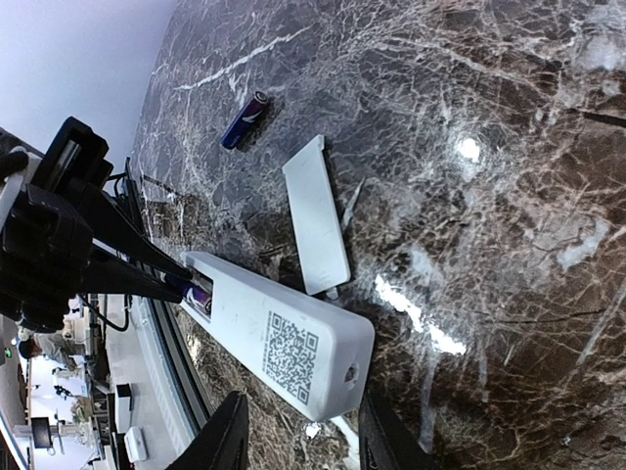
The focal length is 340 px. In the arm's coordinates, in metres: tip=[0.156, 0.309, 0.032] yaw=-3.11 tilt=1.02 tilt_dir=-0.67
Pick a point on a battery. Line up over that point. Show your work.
Battery: at (252, 110)
Where the gripper would land: (316, 402)
Offset right in the image ≈ -0.067 m
Offset up in the image ≈ 0.131 m
Image right, in the arm's axes = (cos(yaw), sin(yaw)) = (cos(-3.11), sin(-3.11)) = (-1.000, -0.032)
Image up, in the arm's axes = (-sin(yaw), cos(yaw)) = (0.032, -1.000)
Move = offset right × image right + offset up × image up = -0.067 × (-1.000, -0.032) + 0.131 × (0.032, -1.000) = (0.071, -0.129) m
Target = tip + move = (0.156, 0.309) + (0.071, -0.129) = (0.227, 0.180) m
Length of the move = √(0.071² + (-0.129)²) = 0.147 m
Lined up already (within 0.02 m)? 0.147 ≥ 0.02, so no
